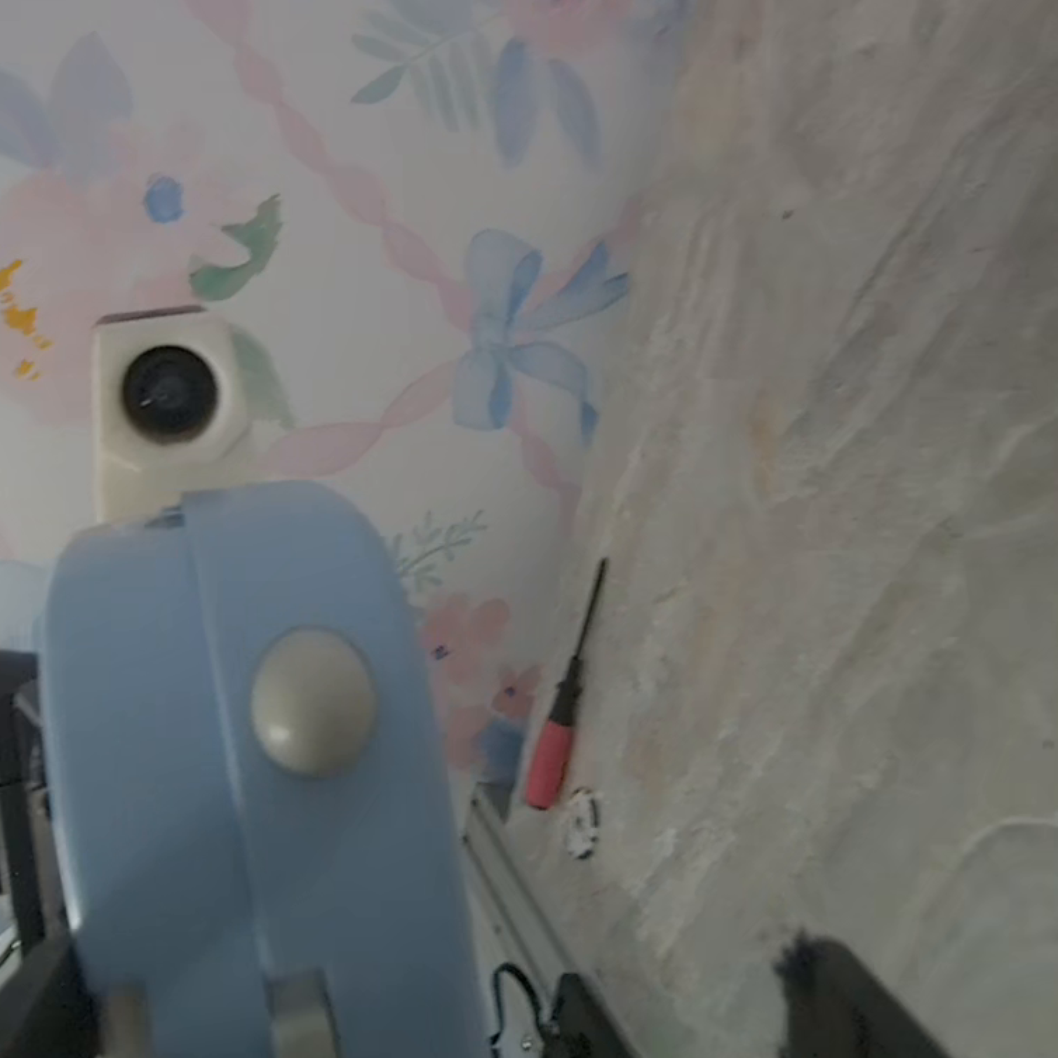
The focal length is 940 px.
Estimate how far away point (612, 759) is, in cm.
58.3
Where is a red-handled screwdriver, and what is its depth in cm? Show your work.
Location: (547, 769)
Edges: (536, 808), (606, 566)
Apparent size = sqrt((606 - 536)^2 + (808 - 566)^2) = 252 px
Actual size ≈ 16.1 cm
Distance from the camera = focal length * actual size / apparent size = 940 * 16.1 / 252 = 60.1 cm
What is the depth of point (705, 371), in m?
0.57
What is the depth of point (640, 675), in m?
0.57
